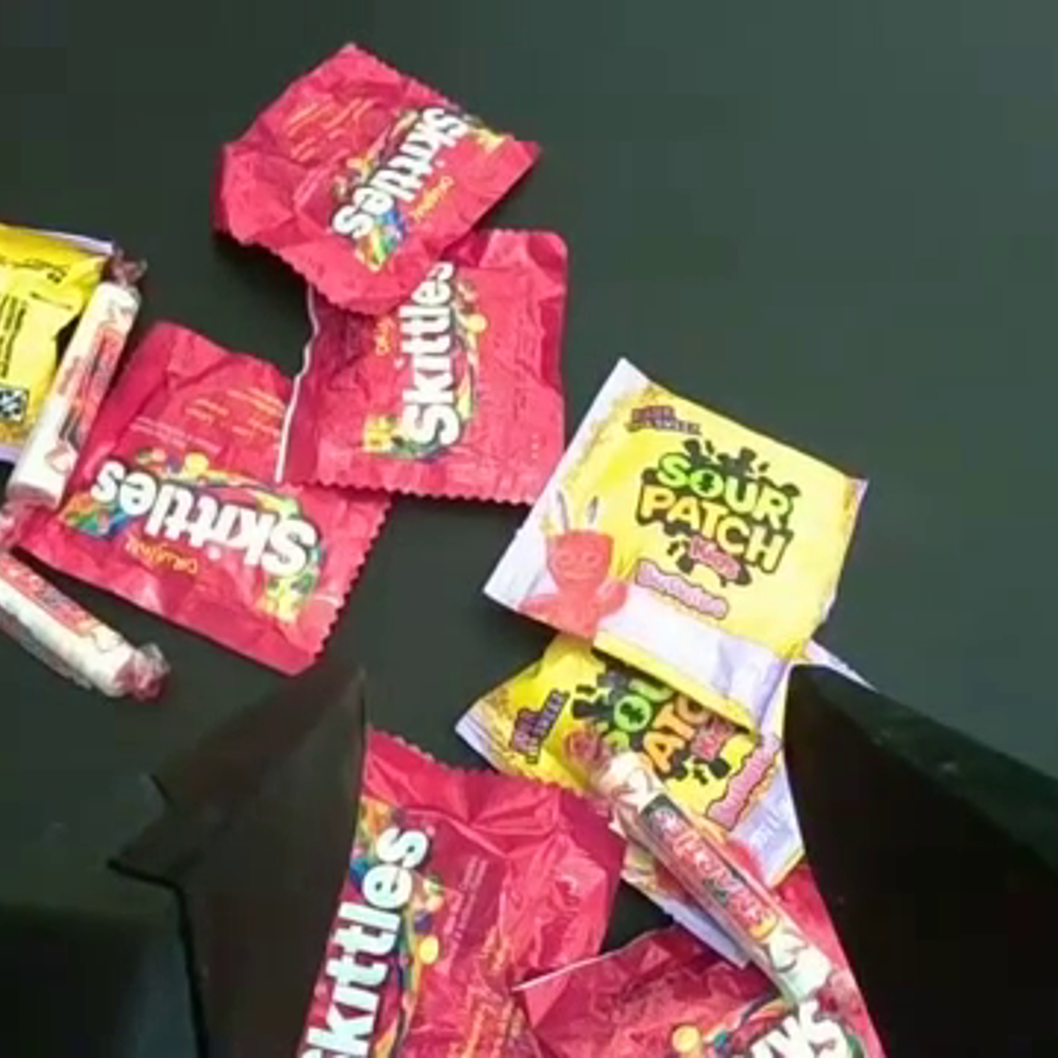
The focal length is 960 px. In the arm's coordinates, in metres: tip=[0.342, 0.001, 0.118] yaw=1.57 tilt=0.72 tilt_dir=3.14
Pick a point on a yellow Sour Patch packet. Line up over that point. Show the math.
Yellow Sour Patch packet: at (683, 539)
Spot straight below the gripper: (547, 793)
Gap right in the picture ≈ 0.033 m
Gap up in the picture ≈ 0.060 m
Picture right, in the arm's axes = (cos(yaw), sin(yaw)) = (cos(1.57), sin(1.57)) = (0.001, 1.000)
Picture up, in the arm's axes = (-sin(yaw), cos(yaw)) = (-1.000, 0.001)
Move = gap right × picture right + gap up × picture up = 0.033 × (0.001, 1.000) + 0.060 × (-1.000, 0.001) = (-0.060, 0.033) m
Goal = tip + move = (0.342, 0.001) + (-0.060, 0.033) = (0.282, 0.034) m
Distance to move = √((-0.060)² + 0.033²) = 0.068 m
Already lined up (within 0.02 m)? 0.068 ≥ 0.02, so no
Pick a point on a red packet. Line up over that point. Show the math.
Red packet: at (368, 171)
Spot straight below the gripper: (547, 793)
Gap right in the picture ≈ -0.049 m
Gap up in the picture ≈ 0.169 m
Picture right, in the arm's axes = (cos(yaw), sin(yaw)) = (cos(1.57), sin(1.57)) = (0.001, 1.000)
Picture up, in the arm's axes = (-sin(yaw), cos(yaw)) = (-1.000, 0.001)
Move = gap right × picture right + gap up × picture up = -0.049 × (0.001, 1.000) + 0.169 × (-1.000, 0.001) = (-0.169, -0.049) m
Goal = tip + move = (0.342, 0.001) + (-0.169, -0.049) = (0.173, -0.048) m
Distance to move = √((-0.169)² + (-0.049)²) = 0.176 m
Already lined up (within 0.02 m)? 0.176 ≥ 0.02, so no
